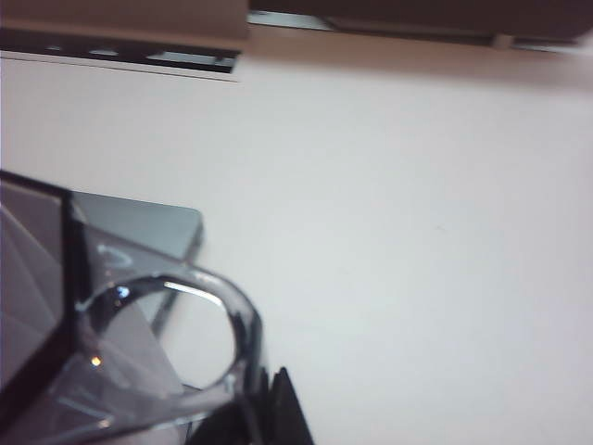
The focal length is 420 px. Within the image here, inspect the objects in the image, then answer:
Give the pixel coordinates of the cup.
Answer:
[140,358]

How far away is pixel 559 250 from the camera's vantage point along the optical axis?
11.81 inches

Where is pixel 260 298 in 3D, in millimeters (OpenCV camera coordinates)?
(-25, 48, 260)

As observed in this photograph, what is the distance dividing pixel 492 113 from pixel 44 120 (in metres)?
0.427

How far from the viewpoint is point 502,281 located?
27.9 centimetres

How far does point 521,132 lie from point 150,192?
342 mm

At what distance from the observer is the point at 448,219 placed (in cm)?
31.7

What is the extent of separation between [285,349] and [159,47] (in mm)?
412

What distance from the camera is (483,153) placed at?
14.88 inches

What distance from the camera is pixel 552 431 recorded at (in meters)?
0.213

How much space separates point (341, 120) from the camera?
0.407 metres

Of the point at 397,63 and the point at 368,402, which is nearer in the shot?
the point at 368,402

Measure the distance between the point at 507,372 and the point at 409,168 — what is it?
7.09 inches

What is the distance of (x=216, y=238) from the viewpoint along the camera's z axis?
0.958ft

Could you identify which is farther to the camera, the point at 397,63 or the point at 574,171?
the point at 397,63

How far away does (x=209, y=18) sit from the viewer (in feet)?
1.667

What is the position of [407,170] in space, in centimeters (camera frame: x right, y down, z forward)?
(8.9, -4.3, 35.6)

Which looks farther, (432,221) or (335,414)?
(432,221)
